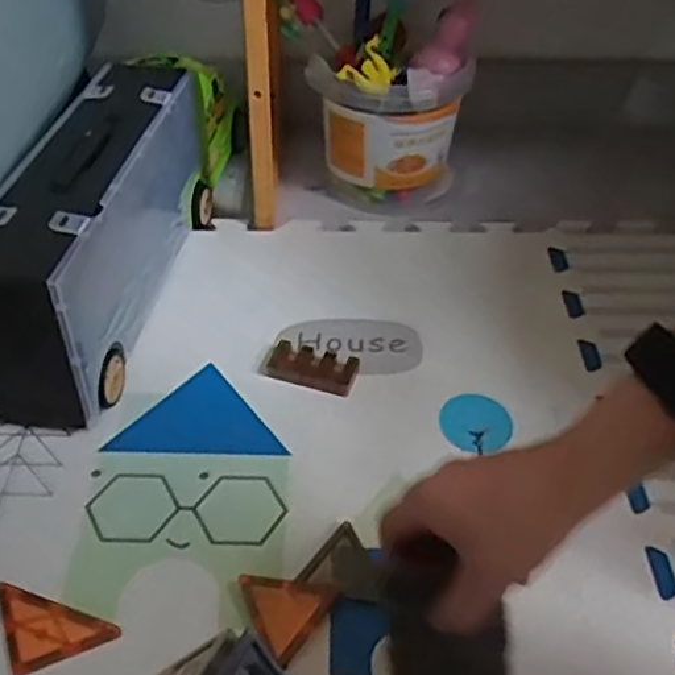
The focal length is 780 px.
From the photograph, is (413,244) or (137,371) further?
(413,244)

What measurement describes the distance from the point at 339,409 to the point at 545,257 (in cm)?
30.3

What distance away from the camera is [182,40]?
0.946 metres

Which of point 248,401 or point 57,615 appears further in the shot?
point 248,401

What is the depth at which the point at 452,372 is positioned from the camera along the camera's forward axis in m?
0.698

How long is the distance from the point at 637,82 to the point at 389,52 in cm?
37.7

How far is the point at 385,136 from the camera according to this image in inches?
32.41

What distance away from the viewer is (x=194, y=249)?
31.99 inches

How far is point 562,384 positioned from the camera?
698 mm

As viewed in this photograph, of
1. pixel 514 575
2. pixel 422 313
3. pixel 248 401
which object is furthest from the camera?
pixel 422 313

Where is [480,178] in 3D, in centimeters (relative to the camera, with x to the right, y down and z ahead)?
(18.4, -20.4, 102.2)

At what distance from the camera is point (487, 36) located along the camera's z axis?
3.302ft

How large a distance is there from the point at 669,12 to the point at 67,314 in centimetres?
79.3

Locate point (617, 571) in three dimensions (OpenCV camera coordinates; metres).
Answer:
(0.198, 0.166, 0.552)

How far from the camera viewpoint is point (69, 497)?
0.585 meters

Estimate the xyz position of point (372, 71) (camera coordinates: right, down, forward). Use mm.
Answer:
(34, -265, 792)

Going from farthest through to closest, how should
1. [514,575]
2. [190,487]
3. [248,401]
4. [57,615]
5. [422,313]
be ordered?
[422,313] > [248,401] > [190,487] > [57,615] > [514,575]

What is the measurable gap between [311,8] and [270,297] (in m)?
0.338

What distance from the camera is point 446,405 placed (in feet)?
2.170

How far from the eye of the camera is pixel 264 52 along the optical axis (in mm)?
722

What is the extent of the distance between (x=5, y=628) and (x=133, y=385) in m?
0.228

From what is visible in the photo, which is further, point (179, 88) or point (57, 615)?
point (179, 88)

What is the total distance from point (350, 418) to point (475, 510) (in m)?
0.265
